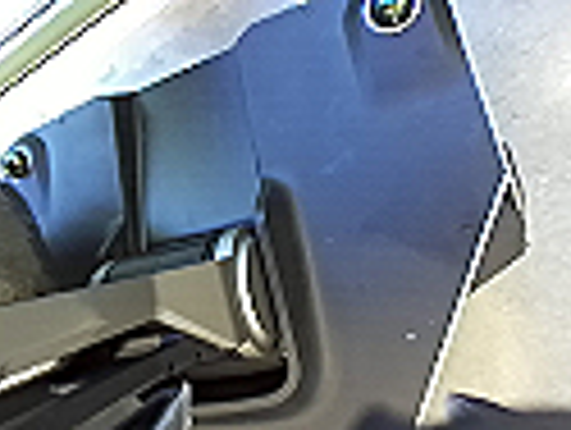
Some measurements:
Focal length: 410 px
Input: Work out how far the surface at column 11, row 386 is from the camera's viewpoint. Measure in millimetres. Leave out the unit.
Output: 222
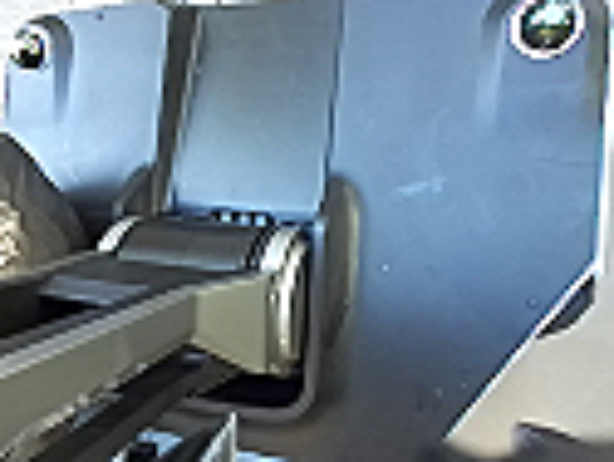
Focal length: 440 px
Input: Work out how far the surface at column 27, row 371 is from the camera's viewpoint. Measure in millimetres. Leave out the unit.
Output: 156
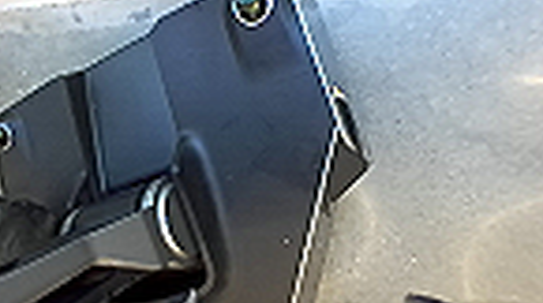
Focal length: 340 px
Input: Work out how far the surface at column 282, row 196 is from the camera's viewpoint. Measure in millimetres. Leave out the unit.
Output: 458
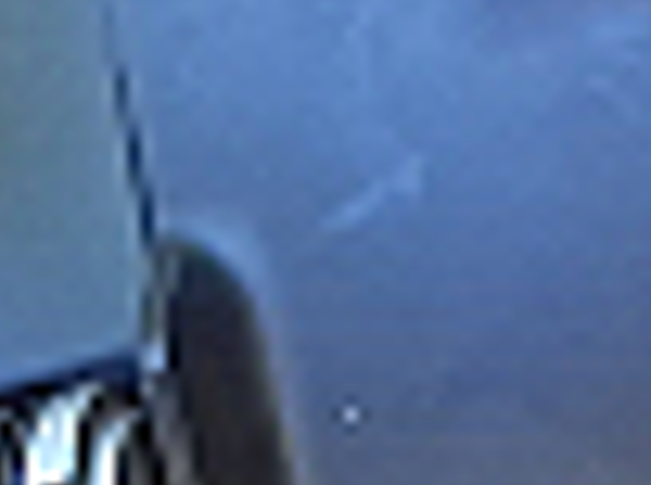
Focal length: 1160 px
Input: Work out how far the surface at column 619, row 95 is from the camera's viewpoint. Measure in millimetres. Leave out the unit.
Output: 411
